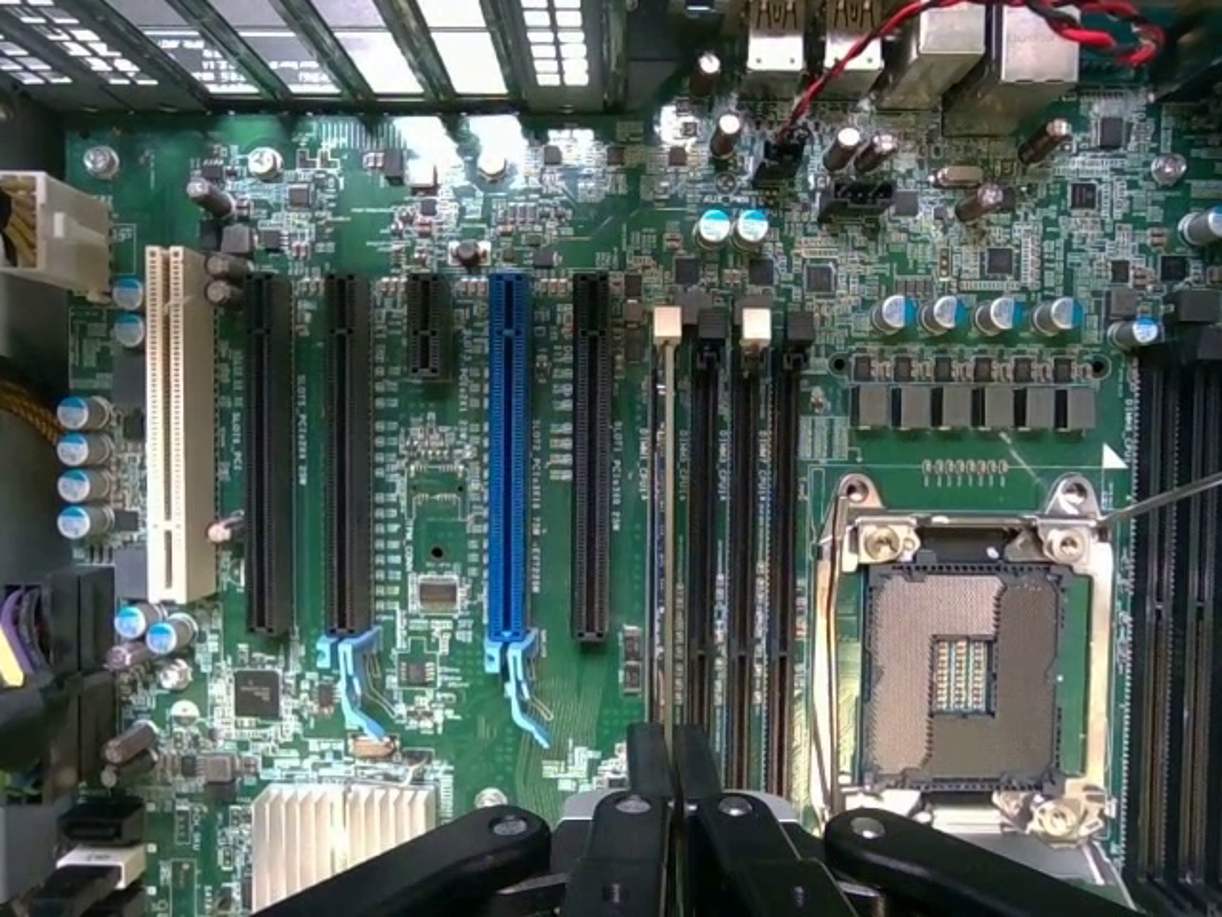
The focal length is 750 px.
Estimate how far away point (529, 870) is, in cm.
8.9
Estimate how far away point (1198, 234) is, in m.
0.19
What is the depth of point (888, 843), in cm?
9.0
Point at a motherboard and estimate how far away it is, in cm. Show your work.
Position in the image: (516, 438)
Edge pixels: (65, 510), (1132, 493)
Span in pixels = √((1132 − 65)² + (510 − 493)²) = 1067 px
Real span ≈ 27.0 cm
Depth = focal length × real span / span in pixels = 750 × 27.0 / 1067 = 19.0 cm
